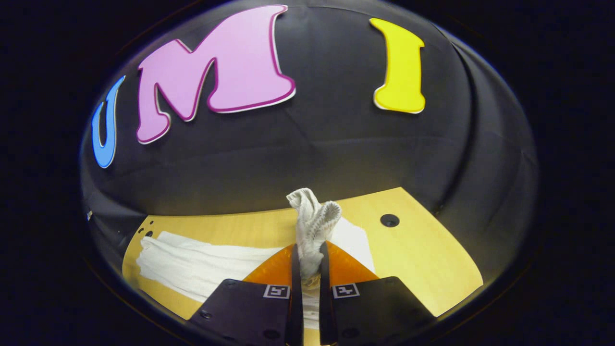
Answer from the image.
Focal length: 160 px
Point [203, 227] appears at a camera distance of 364 mm.
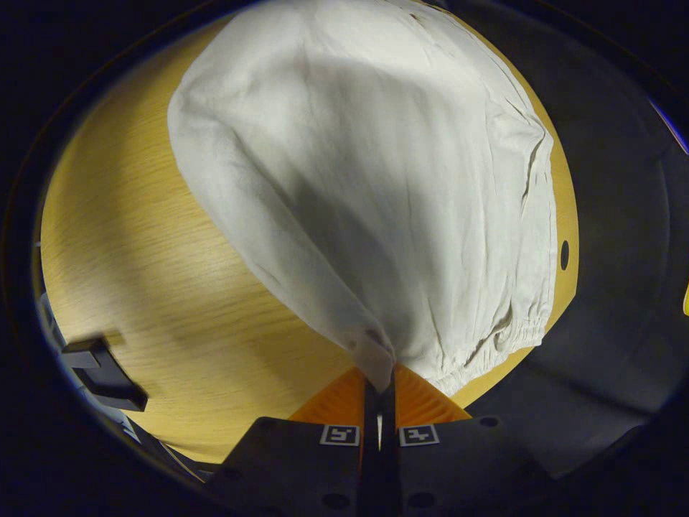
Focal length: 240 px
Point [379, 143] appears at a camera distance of 125 mm.
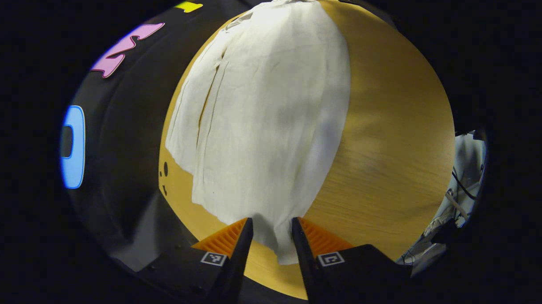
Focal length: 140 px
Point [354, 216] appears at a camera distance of 101 mm.
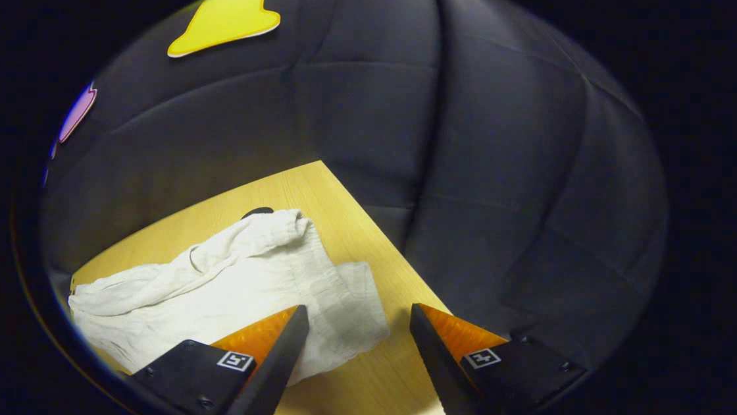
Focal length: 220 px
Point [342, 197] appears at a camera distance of 316 mm.
